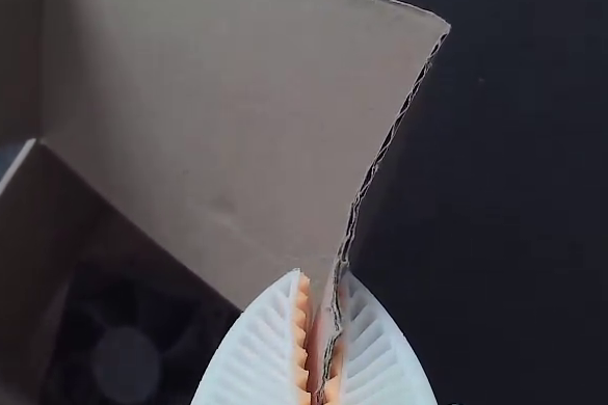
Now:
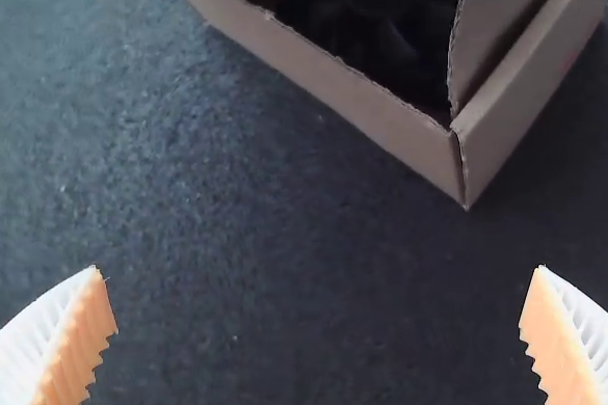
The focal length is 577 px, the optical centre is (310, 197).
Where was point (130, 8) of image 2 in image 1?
out of view
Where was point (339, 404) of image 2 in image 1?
out of view
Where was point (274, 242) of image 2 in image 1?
out of view
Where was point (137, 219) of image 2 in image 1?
out of view
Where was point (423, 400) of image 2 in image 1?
out of view
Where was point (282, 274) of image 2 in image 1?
out of view
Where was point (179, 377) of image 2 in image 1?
out of view
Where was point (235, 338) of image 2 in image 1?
out of view
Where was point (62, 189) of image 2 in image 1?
out of view
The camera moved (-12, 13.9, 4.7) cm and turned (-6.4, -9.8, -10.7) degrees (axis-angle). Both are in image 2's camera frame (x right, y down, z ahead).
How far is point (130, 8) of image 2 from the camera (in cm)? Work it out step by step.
Same point in image 1: out of view, so can't triangulate
Depth by eye: about 33.4 cm
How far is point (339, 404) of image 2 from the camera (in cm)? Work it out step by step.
Same point in image 1: out of view, so can't triangulate
Depth by eye: about 23.6 cm
